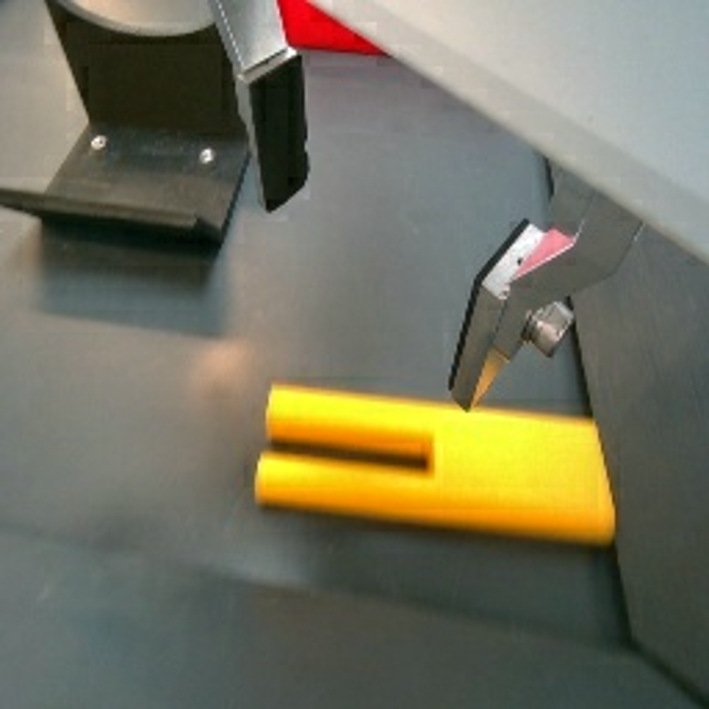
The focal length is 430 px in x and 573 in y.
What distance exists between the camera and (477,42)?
0.072 m

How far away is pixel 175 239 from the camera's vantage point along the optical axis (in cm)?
26.4

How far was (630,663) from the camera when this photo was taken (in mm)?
154

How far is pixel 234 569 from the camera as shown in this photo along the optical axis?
0.178 metres

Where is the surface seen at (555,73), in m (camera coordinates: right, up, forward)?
(0.032, 0.033, 0.066)

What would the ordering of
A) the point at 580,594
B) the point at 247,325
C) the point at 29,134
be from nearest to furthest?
the point at 580,594
the point at 247,325
the point at 29,134

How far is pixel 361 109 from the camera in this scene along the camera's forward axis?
33.3cm

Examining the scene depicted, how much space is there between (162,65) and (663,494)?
0.322m

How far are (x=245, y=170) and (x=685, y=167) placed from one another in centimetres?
27.1

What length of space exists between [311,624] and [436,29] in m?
0.139

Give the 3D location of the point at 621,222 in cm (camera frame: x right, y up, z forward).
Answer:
(5.4, 1.9, 8.4)

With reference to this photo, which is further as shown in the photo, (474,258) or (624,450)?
(474,258)

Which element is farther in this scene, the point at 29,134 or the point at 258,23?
the point at 29,134

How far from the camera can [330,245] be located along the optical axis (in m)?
0.265

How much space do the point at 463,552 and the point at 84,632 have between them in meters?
0.141

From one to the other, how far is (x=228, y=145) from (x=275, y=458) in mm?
187

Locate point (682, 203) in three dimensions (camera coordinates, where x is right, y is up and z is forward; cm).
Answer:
(4.8, 1.6, 6.2)

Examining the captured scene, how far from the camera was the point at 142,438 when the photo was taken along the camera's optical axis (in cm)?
20.4

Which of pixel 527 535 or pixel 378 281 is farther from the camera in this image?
pixel 378 281

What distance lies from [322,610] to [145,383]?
126 millimetres

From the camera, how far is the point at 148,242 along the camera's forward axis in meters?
0.264

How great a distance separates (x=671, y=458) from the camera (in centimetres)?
17.3

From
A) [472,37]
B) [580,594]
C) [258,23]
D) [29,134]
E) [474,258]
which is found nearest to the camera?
[472,37]
